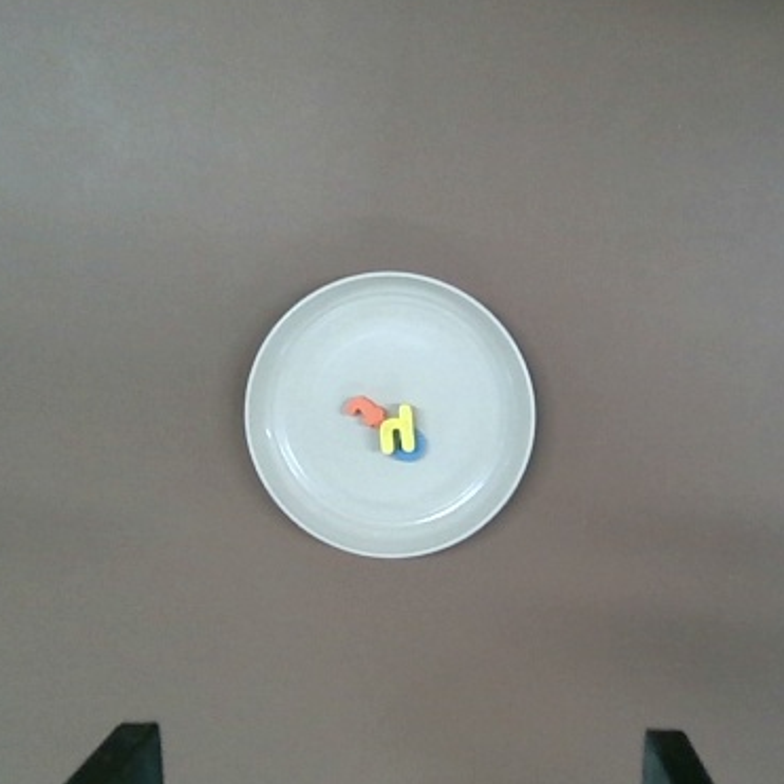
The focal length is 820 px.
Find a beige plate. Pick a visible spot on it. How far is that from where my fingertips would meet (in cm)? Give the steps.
Where the fingertips would meet: pixel (409, 747), depth ~ 16.4 cm
Beige plate: pixel (311, 487), depth ~ 58.4 cm
Ahead = object depth - fingertip depth = 58.4 - 16.4 = 42.0 cm
Right of the fingertips ~ -9.8 cm
Down from the fingertips ~ -3.3 cm
Straight-line distance = sqrt(ahead**2 + right**2 + down**2) = sqrt(42.0**2 + (-9.8)**2 + (-3.3)**2) = 43.3 cm
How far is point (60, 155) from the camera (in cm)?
54.7
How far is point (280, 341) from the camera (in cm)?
55.4
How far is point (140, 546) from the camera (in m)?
0.600
